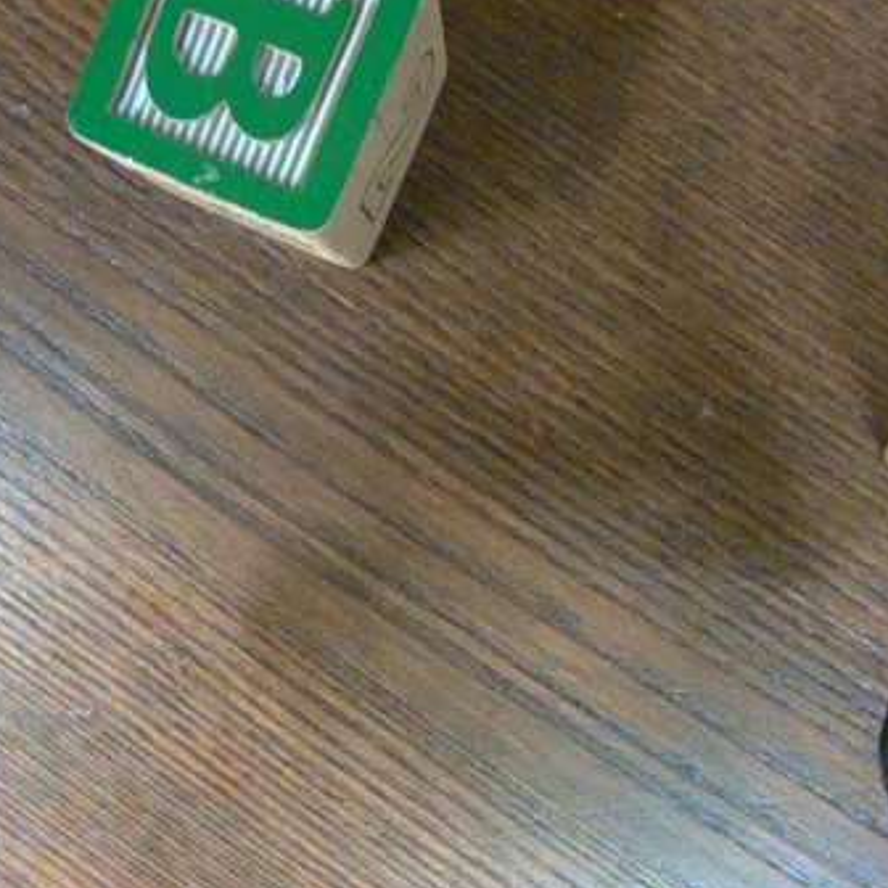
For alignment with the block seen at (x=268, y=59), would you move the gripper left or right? left
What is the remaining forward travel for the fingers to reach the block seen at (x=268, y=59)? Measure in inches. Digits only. 1.0
